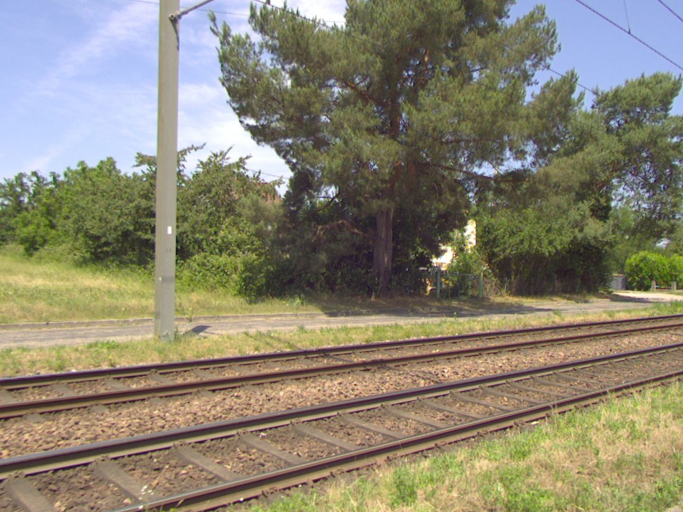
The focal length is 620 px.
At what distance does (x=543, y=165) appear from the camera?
2589 centimetres

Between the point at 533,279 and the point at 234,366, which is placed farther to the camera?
the point at 533,279

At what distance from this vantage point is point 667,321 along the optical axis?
71.7 ft

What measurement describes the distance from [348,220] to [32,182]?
202 feet

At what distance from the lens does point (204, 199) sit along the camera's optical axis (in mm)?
34770

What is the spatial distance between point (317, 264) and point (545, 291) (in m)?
17.9

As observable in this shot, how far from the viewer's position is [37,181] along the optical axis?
75.9 metres

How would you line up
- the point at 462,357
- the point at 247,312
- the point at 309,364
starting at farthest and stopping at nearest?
1. the point at 247,312
2. the point at 462,357
3. the point at 309,364

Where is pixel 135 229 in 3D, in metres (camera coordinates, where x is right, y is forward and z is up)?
(-12.07, 35.72, 1.51)

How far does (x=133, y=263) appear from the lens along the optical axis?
126 feet

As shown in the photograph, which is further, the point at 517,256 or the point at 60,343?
the point at 517,256

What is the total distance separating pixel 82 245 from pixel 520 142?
134 ft

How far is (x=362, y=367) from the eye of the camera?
10.4m

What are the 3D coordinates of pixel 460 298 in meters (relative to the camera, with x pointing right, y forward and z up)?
(5.80, 30.26, -2.02)

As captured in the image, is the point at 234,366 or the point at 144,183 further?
the point at 144,183

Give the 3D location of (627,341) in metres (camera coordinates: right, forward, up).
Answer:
(6.86, 14.93, -1.99)

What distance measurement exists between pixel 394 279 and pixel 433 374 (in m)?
17.6

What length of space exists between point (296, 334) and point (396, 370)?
383cm

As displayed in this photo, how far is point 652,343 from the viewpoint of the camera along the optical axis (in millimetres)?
15278

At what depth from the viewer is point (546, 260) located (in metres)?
34.8

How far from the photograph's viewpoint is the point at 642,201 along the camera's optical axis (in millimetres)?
34599

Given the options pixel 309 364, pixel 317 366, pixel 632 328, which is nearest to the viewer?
pixel 317 366

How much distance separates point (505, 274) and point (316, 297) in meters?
13.3
